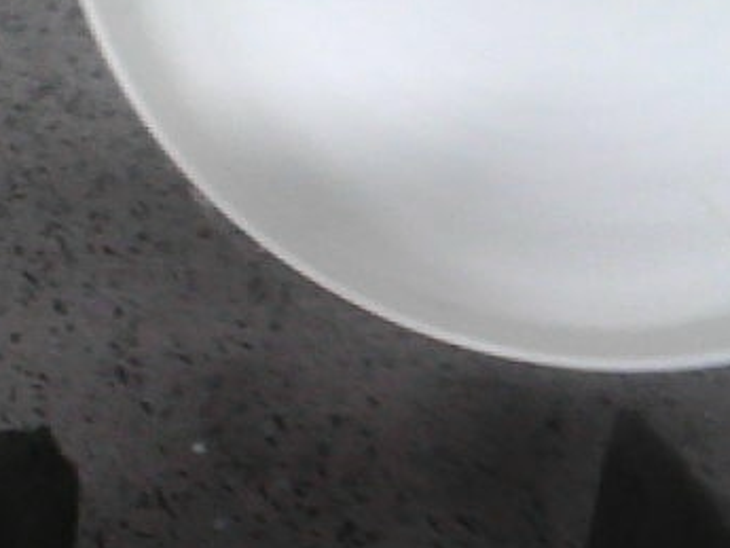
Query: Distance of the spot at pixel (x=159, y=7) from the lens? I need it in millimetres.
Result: 191mm.
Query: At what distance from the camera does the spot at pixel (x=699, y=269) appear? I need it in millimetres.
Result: 189mm.
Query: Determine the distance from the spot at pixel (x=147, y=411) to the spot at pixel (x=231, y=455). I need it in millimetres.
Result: 17mm.
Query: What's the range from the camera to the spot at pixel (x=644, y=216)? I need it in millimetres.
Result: 191mm.
